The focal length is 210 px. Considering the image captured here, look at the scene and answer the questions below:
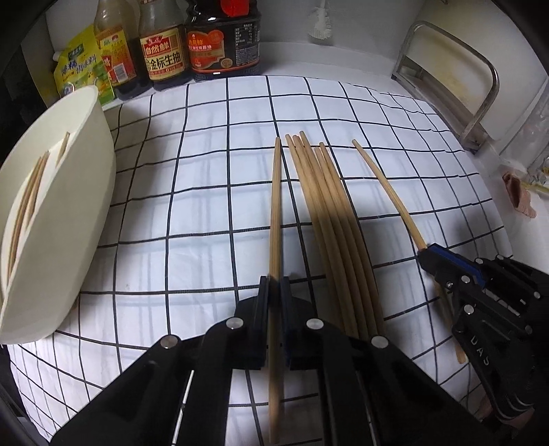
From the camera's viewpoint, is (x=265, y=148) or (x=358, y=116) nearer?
(x=265, y=148)

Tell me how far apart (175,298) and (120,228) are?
7.8 centimetres

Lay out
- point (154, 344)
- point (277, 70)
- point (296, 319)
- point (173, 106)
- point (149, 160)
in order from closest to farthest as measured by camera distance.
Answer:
point (154, 344), point (296, 319), point (149, 160), point (173, 106), point (277, 70)

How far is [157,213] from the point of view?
0.144m

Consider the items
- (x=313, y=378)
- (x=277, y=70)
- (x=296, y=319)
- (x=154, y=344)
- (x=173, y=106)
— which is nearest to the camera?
(x=154, y=344)

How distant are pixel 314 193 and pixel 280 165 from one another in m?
0.038

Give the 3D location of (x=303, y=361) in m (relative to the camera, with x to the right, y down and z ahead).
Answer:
(0.011, 0.048, 0.065)

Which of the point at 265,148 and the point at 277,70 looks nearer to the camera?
the point at 265,148

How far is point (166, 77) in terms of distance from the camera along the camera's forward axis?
0.208 m

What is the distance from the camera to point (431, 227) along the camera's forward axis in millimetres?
152

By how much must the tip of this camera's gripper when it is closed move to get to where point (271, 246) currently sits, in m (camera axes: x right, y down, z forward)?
(-0.002, -0.024, 0.008)

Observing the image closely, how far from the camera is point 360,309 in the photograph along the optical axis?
0.120 meters

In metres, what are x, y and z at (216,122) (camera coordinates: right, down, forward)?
(-0.059, -0.110, 0.188)

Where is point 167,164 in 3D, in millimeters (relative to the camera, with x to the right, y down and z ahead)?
(-95, -59, 164)

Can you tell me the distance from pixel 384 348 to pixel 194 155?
18.9cm

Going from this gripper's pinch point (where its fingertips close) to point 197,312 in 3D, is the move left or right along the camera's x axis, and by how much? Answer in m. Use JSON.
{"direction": "left", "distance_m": 0.047}

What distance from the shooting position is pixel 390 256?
140 mm

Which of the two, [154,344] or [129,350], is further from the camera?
[129,350]

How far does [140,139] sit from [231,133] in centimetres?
10.5

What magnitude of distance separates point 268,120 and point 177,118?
0.100 metres

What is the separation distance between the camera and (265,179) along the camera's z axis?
16.1cm

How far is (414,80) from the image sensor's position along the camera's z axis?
27.5 cm

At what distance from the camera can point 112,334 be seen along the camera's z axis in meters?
0.103

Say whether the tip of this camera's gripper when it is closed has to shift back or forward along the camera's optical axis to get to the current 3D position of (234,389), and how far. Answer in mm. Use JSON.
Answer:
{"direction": "back", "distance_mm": 32}

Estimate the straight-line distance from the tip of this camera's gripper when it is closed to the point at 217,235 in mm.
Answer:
51

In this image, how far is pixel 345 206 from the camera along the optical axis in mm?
153

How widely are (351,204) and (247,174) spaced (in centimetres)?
8.5
